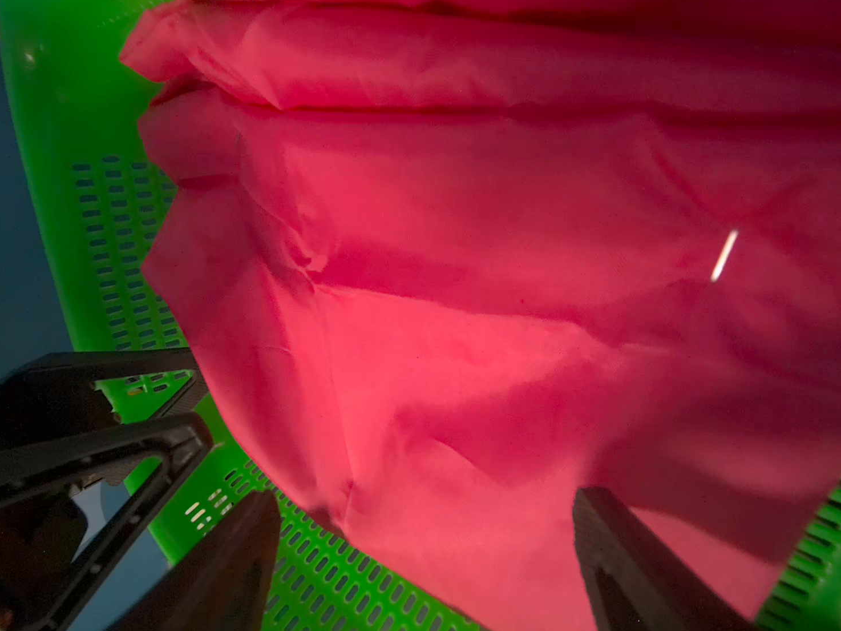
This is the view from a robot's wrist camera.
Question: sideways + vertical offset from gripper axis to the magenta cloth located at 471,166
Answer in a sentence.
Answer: The sideways and vertical offset from the gripper's axis to the magenta cloth located at 471,166 is 13 mm right and 75 mm up.

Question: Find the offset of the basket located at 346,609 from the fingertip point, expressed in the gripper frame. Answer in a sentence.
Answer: Along the gripper's own axes, the basket located at 346,609 is offset from the fingertips by 31 mm left, 101 mm down and 34 mm forward.

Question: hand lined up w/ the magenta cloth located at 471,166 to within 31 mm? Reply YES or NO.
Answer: NO

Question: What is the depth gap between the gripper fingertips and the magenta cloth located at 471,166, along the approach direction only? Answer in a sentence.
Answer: The magenta cloth located at 471,166 lies ahead of the gripper tips, along the gripper axis, by 31 mm.

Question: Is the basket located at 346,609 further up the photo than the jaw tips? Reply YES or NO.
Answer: NO.

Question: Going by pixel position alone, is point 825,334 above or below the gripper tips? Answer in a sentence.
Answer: Point 825,334 appears above the gripper tips in the shot.

